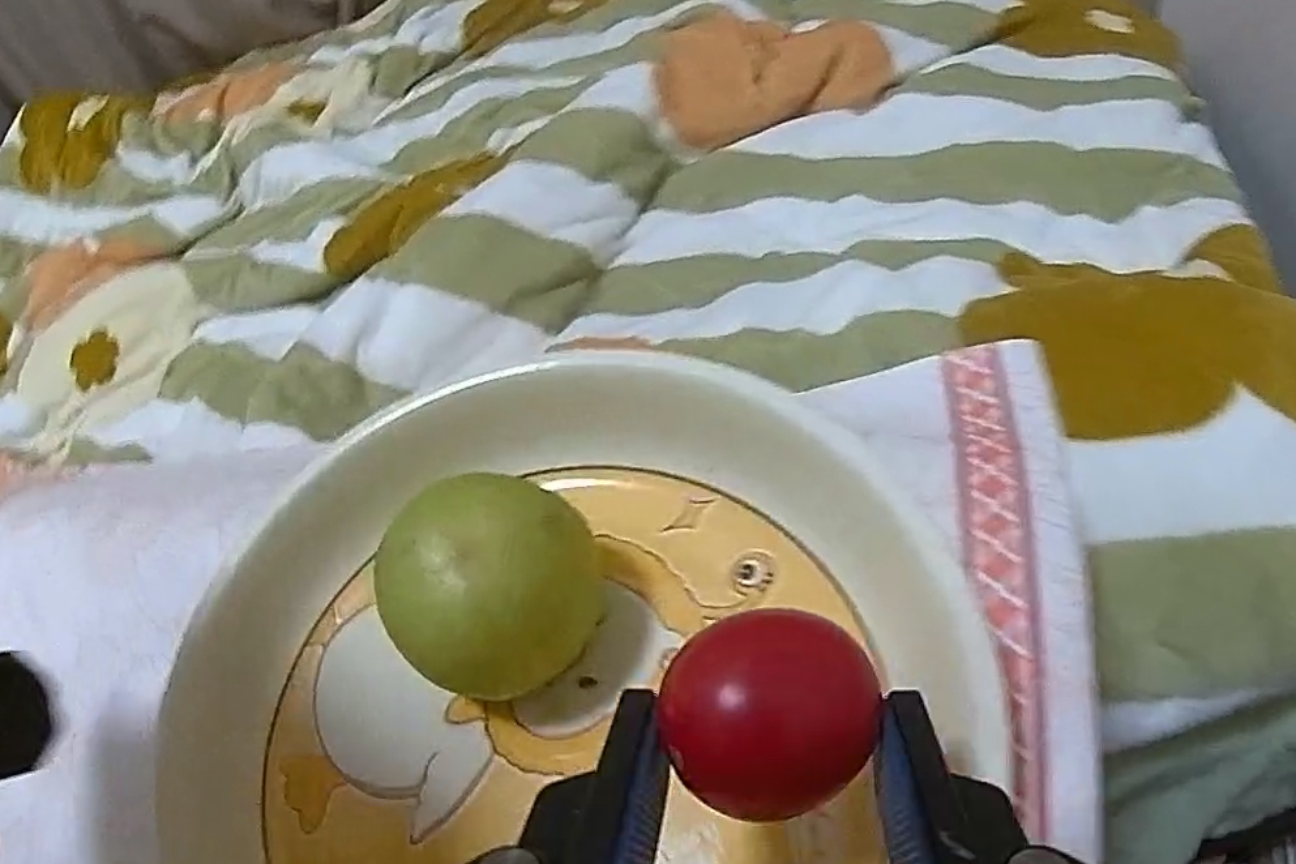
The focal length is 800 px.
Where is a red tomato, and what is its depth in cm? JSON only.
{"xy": [773, 708], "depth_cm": 10.3}
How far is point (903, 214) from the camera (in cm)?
54.1
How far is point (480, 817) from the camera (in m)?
0.168
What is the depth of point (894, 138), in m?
0.599
